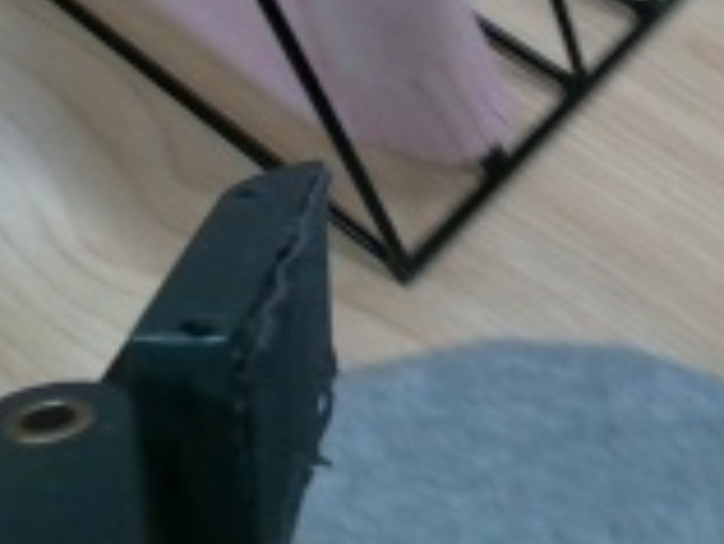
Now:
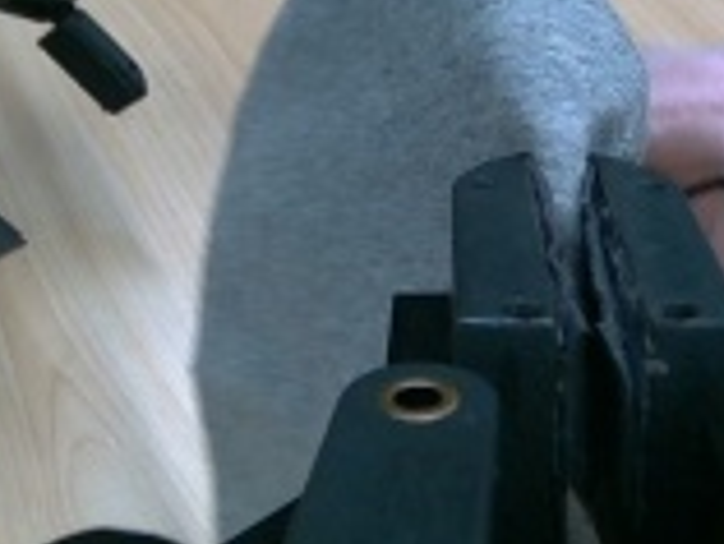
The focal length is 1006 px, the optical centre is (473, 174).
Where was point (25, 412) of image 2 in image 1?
out of view
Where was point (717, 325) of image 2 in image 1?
on the gripper
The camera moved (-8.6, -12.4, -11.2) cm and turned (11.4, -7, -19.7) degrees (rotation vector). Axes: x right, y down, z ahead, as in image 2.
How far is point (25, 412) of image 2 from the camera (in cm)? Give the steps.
Match in image 1: out of view, so can't triangulate
Depth by eye ≈ 35.7 cm
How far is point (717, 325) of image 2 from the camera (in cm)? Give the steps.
Match in image 1: it moves with the camera, so can't triangulate
Depth by eye ≈ 7.5 cm
